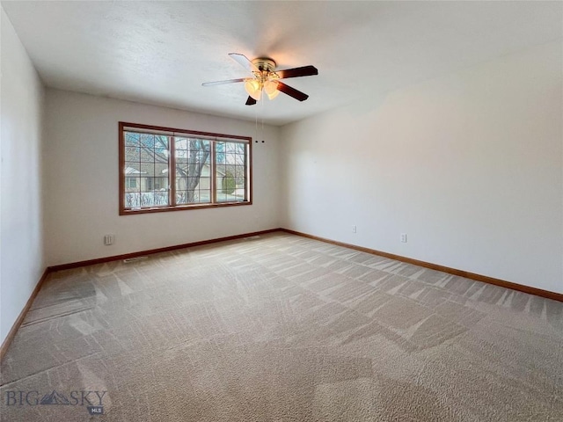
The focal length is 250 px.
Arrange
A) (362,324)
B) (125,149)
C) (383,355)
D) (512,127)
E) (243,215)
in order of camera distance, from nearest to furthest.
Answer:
(383,355) → (362,324) → (512,127) → (125,149) → (243,215)

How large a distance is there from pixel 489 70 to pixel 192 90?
3674 mm

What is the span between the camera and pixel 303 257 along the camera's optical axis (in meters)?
4.00

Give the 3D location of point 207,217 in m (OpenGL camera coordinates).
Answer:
(-1.46, -0.13, -4.88)

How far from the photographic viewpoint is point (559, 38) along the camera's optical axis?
93.4 inches

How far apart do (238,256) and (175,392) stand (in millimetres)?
2651

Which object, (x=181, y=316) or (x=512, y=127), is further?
(x=512, y=127)

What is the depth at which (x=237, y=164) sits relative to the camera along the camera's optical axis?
540 cm

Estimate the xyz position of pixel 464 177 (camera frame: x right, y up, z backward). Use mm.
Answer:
(2260, 419, -3080)

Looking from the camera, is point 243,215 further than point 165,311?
Yes

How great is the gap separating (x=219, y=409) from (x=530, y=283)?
3.29 metres

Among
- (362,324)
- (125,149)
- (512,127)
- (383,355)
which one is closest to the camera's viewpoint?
(383,355)

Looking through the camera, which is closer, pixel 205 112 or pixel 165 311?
pixel 165 311

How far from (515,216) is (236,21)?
3415 mm

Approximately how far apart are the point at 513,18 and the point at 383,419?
3113mm

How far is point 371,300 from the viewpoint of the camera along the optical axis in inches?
100

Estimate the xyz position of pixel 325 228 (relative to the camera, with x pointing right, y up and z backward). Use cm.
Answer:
(87, -34, -499)

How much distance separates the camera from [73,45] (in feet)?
7.78

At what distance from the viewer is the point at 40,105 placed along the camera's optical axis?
3047 mm

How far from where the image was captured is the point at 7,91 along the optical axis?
6.41ft

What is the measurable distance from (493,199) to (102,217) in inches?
207

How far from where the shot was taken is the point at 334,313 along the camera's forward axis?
2.30 m

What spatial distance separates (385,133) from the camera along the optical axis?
385 centimetres
